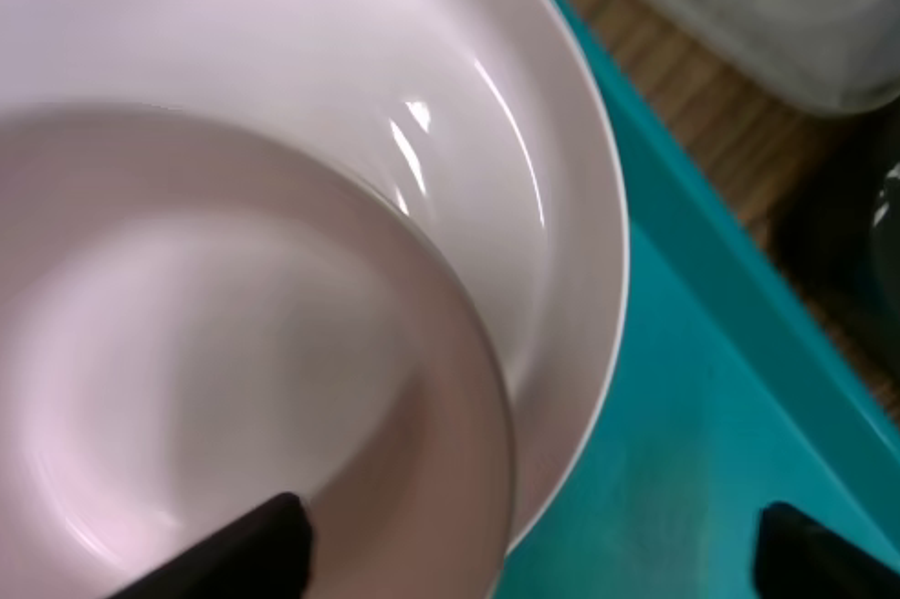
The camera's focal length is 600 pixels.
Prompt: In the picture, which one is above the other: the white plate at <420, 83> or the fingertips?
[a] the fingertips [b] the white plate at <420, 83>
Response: b

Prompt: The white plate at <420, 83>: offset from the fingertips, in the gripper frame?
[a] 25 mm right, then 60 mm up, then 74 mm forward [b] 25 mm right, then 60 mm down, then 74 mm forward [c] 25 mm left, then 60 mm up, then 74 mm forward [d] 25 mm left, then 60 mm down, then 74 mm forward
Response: c

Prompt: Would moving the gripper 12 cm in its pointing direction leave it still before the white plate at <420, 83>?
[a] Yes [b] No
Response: b

